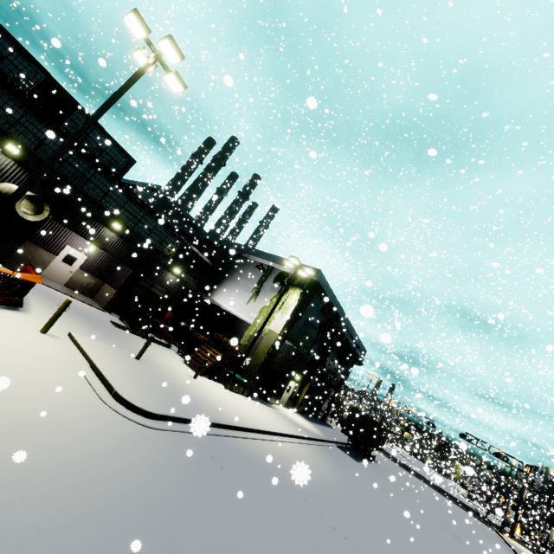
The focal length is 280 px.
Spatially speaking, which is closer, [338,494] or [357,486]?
[338,494]

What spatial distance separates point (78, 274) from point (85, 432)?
17350 millimetres

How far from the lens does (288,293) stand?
2181 cm

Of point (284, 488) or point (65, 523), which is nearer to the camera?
point (65, 523)

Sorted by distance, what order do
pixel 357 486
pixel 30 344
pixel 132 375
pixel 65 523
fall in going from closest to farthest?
pixel 65 523
pixel 30 344
pixel 132 375
pixel 357 486

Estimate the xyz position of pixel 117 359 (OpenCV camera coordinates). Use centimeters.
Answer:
(-624, 323, 1082)

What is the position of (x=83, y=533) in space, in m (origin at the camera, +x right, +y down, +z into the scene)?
(-2.69, 3.57, 3.85)

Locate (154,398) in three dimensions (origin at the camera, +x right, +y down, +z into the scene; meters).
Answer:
(-4.10, 4.08, 9.28)

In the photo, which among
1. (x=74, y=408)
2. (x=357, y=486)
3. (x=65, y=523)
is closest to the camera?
(x=65, y=523)

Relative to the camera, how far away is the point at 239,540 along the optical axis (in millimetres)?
5582

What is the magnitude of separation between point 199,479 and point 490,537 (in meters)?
35.9

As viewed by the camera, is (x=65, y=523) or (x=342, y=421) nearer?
(x=65, y=523)

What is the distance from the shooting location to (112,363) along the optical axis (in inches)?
397

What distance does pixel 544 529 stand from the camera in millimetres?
58562

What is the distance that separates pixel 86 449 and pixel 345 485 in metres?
13.5

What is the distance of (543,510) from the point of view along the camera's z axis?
5988 centimetres

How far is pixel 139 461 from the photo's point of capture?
6113mm

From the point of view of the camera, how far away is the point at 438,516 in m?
21.2

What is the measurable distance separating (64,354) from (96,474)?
5.28 meters

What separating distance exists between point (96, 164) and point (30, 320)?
1129 cm

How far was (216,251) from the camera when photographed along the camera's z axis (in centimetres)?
2897

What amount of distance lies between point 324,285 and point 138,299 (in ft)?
46.3

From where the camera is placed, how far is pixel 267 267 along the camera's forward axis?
24938 mm
